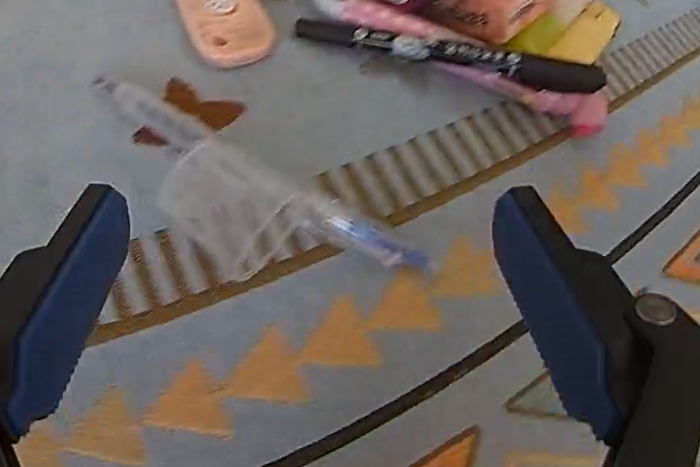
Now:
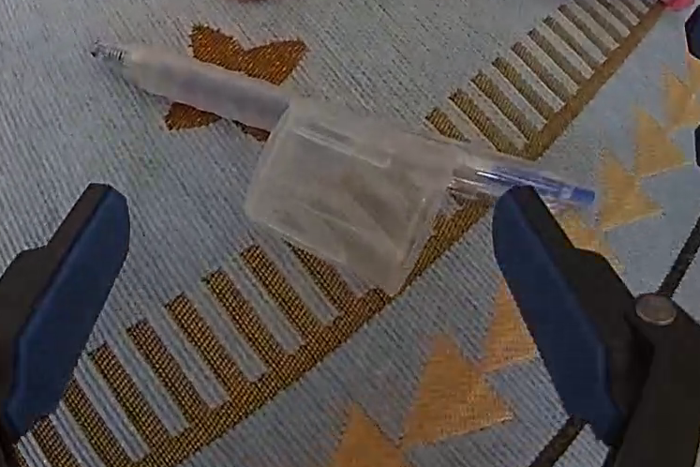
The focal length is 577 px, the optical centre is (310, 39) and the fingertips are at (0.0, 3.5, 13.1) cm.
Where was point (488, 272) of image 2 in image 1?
[324, 294]
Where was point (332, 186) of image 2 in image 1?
[229, 206]
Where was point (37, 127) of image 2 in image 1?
[47, 121]
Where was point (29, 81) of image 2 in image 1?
[49, 90]
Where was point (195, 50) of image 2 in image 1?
[167, 94]
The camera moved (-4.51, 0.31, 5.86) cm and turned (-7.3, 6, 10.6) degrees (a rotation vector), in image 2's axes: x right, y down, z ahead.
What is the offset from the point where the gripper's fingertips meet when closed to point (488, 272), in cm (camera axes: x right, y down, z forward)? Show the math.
Same point in image 1: (324, 294)
Lens distortion: large, but it has little effect on this depth
Corrected for the turn = (324, 294) rotated by (7.3, -6, -10.6) degrees = (302, 209)
Disparity in x = 302 − 488 = -186 px
Pixels from centre = 302 − 310 = -8 px
Depth = (focal length × move right − pixels from centre × move ahead) / disparity = (577 × (-4.51) − (-8) × 5.86) / (-186) = (-2602.27 − (-46.88)) / (-186) = -2555.39 / (-186) = 13.7 cm
Right of the camera ≈ 4.7 cm
Down from the camera ≈ 6.1 cm
Offset = (right, down, depth) − fingertips = (4.7, 6.1, 13.7) − (0.0, 3.5, 13.1) = (4.7, 2.6, 0.6) cm
Is that point where the fingertips would close? no
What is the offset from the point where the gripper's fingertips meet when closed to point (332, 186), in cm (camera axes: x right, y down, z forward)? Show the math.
Same point in image 1: (229, 206)
Lens distortion: small
Corrected for the turn = (229, 206) rotated by (7.3, -6, -10.6) degrees = (195, 149)
Disparity in x = 195 − 332 = -137 px
Pixels from centre = 195 − 310 = -115 px
Depth = (focal length × move right − pixels from centre × move ahead) / disparity = (577 × (-4.51) − (-115) × 5.86) / (-137) = (-2602.27 − (-673.9)) / (-137) = -1928.37 / (-137) = 14.1 cm
Right of the camera = (x − centre x) × depth / focal length = (332 − 310) × 14.1 / 577 = 0.5 cm
Down from the camera = (y − centre y) × depth / focal length = (186 − 39) × 14.1 / 577 = 3.6 cm
Offset = (right, down, depth) − fingertips = (0.5, 3.6, 14.1) − (0.0, 3.5, 13.1) = (0.5, 0.1, 1.0) cm
Is that point where the fingertips would close? maybe
